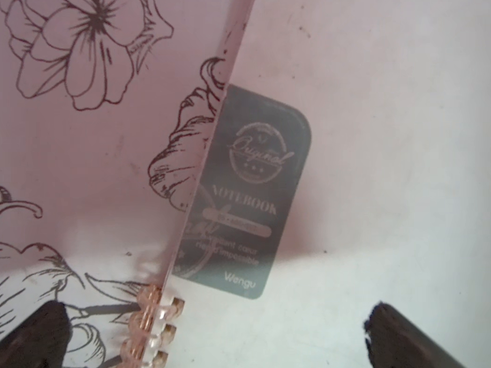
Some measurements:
Using the camera on the wrist, should the hand be nudged up or down to point right at the pale-coil notebook @ (418, 111)?
Up
For alignment with the pale-coil notebook @ (418, 111), what lateral step should the arm take?
2.8 inches right
Compute the distance along the gripper's forward axis from the finger tips to the pale-coil notebook @ (418, 111).
1.7 inches
